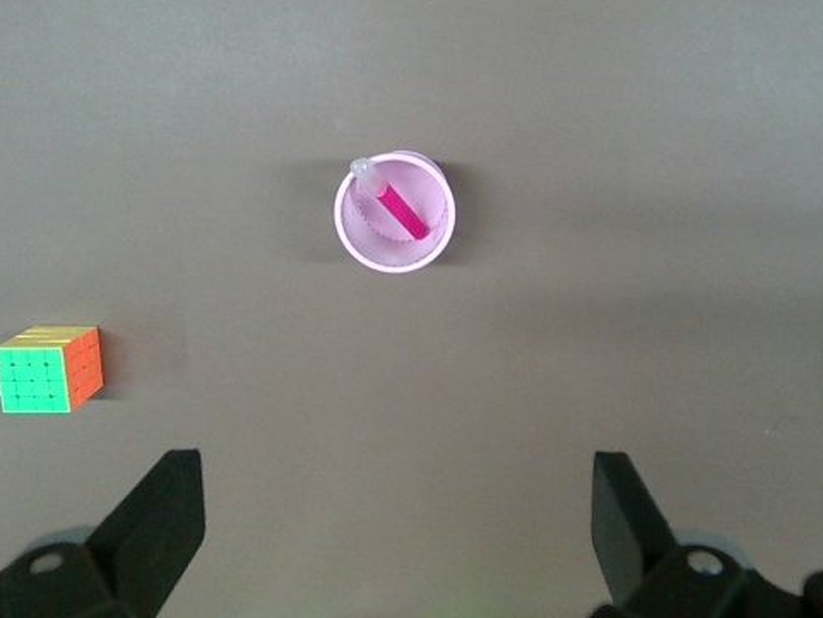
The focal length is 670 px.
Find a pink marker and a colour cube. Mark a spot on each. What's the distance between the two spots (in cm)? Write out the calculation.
Pink marker: pixel (372, 182), depth ≈ 48.5 cm
Colour cube: pixel (48, 367), depth ≈ 55.5 cm
Difference across the image ≈ 31.8 cm
Depth difference = 55.5 - 48.5 = 7.0 cm
Distance = √(difference across the image² + depth difference²) = √(31.8² + 7.0²) = 32.6 cm
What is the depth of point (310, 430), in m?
0.628
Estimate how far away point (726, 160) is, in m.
0.581
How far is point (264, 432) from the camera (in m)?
0.629
